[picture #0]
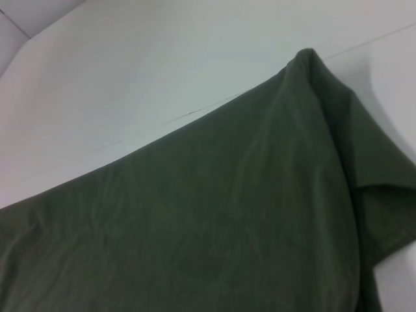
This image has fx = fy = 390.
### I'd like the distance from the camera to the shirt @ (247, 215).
around 11.6 inches

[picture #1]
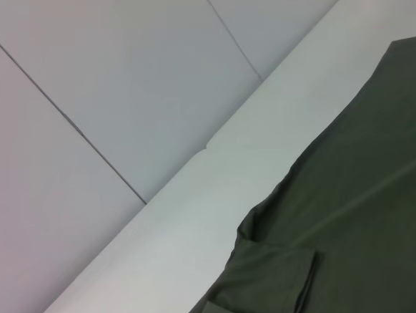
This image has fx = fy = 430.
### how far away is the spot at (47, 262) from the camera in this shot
around 30.5 inches

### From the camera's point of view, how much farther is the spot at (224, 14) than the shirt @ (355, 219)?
around 20.9 inches

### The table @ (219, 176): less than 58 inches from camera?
yes

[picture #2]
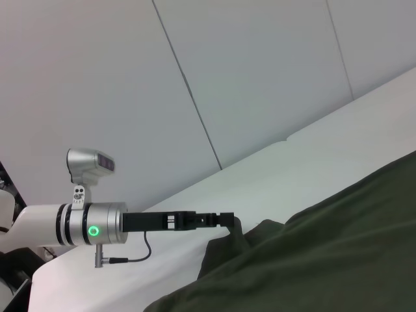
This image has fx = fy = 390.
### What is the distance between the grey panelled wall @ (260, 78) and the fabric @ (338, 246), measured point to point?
around 20.8 inches

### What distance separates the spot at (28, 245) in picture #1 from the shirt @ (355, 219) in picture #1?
around 22.6 inches

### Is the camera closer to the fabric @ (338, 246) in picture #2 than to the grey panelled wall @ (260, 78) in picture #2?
yes

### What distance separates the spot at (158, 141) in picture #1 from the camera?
around 34.4 inches

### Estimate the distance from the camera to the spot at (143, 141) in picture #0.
around 18.1 inches

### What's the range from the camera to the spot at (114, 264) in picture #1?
around 28.0 inches

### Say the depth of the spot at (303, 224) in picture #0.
around 10.4 inches

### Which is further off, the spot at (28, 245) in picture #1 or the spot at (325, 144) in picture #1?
the spot at (28, 245) in picture #1

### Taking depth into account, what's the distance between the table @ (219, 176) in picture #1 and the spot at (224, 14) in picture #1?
around 16.1 inches

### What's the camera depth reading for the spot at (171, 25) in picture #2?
around 31.8 inches

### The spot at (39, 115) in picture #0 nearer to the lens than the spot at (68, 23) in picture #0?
yes

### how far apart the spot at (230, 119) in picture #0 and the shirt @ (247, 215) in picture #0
around 4.6 inches

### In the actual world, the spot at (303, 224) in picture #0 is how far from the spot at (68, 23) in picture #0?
around 36.8 inches

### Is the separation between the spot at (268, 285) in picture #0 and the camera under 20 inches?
yes

